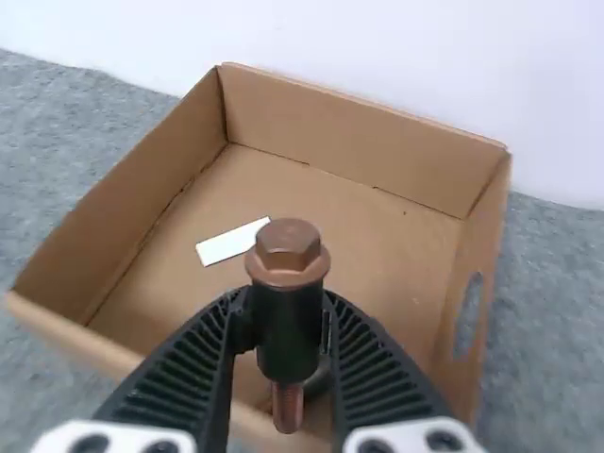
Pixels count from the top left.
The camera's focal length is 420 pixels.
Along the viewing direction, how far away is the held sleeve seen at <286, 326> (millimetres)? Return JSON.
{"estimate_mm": 111}
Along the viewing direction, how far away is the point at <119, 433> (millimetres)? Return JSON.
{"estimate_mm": 71}
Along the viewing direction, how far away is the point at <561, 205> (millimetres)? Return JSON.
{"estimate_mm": 324}
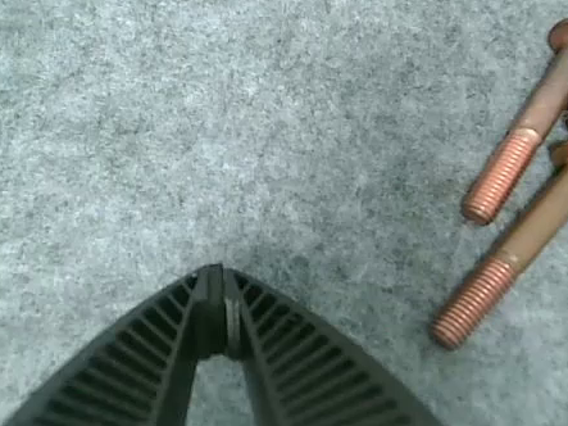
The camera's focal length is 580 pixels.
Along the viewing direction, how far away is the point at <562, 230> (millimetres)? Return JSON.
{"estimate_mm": 175}
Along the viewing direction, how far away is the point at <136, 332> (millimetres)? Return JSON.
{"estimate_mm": 106}
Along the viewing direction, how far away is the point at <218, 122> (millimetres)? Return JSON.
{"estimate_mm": 165}
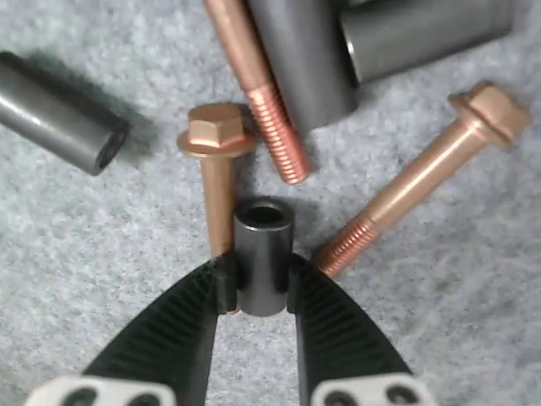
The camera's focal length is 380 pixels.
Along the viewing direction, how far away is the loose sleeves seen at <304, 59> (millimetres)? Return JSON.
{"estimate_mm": 86}
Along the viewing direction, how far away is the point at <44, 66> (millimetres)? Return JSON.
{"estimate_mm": 106}
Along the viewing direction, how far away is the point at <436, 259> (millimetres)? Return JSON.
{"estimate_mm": 130}
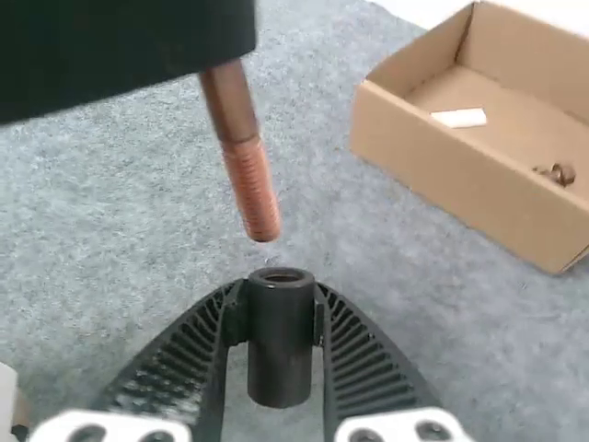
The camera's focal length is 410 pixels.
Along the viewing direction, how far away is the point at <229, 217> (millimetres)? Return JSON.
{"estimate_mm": 315}
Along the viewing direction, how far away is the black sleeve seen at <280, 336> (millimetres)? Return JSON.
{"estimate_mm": 115}
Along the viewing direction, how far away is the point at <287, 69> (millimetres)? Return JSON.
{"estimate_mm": 426}
